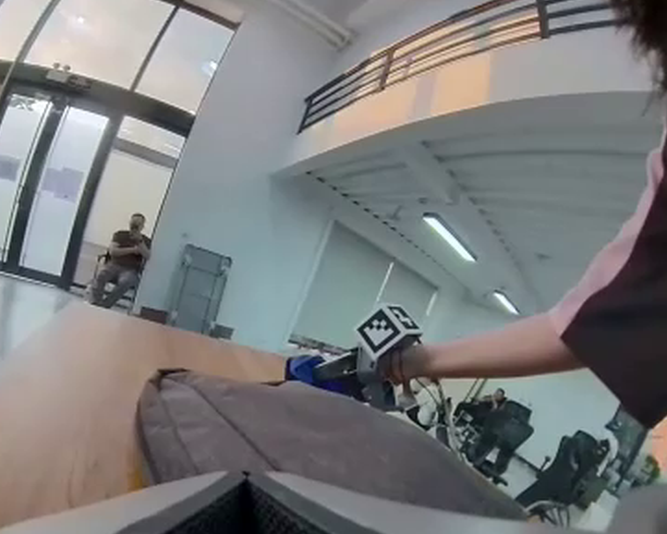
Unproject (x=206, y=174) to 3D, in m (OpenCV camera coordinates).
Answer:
(-1.550, -1.256, 3.357)

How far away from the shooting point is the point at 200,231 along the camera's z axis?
333.1cm

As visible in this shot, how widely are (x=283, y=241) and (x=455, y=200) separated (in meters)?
2.222

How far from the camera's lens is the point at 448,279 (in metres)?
6.289

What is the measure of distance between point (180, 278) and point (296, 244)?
5.704ft

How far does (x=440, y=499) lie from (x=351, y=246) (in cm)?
464.5

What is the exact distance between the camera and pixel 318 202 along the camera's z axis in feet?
14.100

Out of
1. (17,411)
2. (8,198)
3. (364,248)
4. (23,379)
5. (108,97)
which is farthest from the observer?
(364,248)

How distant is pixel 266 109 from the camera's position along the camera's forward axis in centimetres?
376.4

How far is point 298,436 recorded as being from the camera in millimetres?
174

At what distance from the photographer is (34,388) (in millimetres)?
194

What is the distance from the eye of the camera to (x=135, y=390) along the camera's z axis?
1.054 feet

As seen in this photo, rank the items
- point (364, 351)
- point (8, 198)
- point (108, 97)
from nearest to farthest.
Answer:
point (364, 351), point (8, 198), point (108, 97)

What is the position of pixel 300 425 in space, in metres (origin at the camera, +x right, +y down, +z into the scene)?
(-0.020, 0.120, 0.191)

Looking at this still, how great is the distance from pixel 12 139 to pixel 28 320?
2.631 m

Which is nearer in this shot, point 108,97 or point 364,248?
point 108,97

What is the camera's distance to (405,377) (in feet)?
1.402

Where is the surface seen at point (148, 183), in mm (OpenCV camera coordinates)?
(-2310, -1222, 3165)

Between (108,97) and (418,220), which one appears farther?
(418,220)

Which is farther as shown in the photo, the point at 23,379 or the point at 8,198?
the point at 8,198

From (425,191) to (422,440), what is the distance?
11.360 feet

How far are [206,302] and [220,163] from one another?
1.844 metres

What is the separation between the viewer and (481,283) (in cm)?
575.6
